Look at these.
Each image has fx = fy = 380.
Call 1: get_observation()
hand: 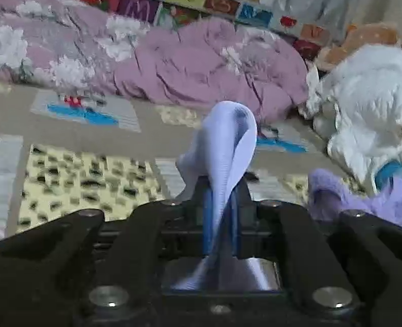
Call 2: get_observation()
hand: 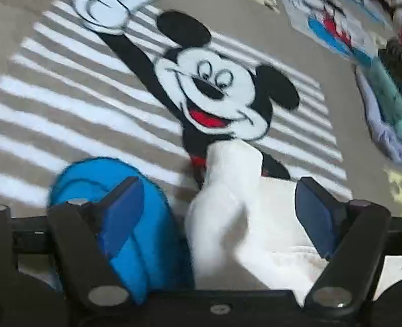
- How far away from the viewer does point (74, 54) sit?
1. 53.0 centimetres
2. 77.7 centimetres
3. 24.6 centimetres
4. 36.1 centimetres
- 3. 24.6 centimetres
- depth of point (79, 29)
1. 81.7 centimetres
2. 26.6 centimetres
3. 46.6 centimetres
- 2. 26.6 centimetres
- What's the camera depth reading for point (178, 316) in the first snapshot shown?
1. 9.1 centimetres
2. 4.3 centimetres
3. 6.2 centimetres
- 3. 6.2 centimetres
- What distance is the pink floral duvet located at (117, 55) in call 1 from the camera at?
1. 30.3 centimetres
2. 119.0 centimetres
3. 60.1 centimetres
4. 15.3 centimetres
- 2. 119.0 centimetres
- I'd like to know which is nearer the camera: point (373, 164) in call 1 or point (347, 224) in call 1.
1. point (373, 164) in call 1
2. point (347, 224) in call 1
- 2. point (347, 224) in call 1
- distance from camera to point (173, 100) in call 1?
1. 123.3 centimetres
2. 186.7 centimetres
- 1. 123.3 centimetres
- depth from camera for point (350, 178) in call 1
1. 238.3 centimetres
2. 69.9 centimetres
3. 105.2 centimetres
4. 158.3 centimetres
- 3. 105.2 centimetres
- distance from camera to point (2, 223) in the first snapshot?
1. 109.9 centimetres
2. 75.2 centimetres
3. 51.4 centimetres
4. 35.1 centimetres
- 3. 51.4 centimetres
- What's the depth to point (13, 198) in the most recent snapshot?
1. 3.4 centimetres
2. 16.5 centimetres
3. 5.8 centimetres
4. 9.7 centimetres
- 2. 16.5 centimetres
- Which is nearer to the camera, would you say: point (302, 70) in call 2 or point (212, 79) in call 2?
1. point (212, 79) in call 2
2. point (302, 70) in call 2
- 1. point (212, 79) in call 2
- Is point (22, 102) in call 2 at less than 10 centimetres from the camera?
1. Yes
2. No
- 2. No
